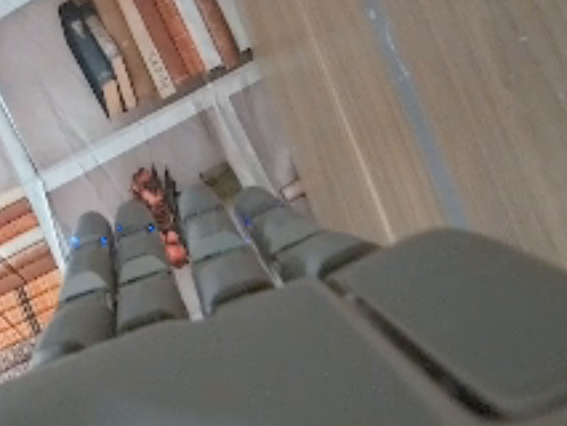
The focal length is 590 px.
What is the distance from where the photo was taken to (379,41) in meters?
0.35

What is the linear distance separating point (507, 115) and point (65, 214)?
395mm

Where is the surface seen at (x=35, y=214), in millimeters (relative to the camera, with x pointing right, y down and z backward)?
(-235, 4, -542)

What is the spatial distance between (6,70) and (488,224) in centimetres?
43.4

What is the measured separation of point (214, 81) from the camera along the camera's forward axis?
0.58 meters

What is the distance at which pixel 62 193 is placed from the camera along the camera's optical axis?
54.8 centimetres

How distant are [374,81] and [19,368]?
1.309ft

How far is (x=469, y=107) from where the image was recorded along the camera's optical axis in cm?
29.9

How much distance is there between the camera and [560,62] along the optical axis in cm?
24.0

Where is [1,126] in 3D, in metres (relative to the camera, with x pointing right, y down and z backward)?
(-0.272, -0.078, -0.536)

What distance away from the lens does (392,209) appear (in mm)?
425

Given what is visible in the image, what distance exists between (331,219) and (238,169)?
0.308 feet

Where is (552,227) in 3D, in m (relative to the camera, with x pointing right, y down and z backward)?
(0.095, 0.004, -0.284)

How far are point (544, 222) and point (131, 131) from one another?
1.221 ft

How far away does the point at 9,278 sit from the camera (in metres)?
0.54

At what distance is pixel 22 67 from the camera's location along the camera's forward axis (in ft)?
1.78

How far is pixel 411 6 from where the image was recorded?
30.8 centimetres
